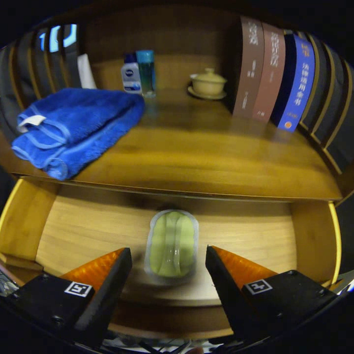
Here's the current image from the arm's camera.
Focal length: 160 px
Subtracting the depth of the folded blue towel at (x=76, y=128) from that of the saucer at (x=207, y=97) gives 0.148m.
Seen from the camera, the wooden drawer at (x=86, y=231) lies at a depth of 0.222m.
The countertop at (x=204, y=157) sits 0.187m from the camera.
From the lens, the point at (x=278, y=226) is about 0.232m away.
Comparing the point at (x=76, y=188) with the point at (x=293, y=249), the nearer to the camera is the point at (x=293, y=249).
The point at (x=150, y=182) sits 0.160m from the camera.
The distance from the camera to the point at (x=283, y=124) is 0.239m.
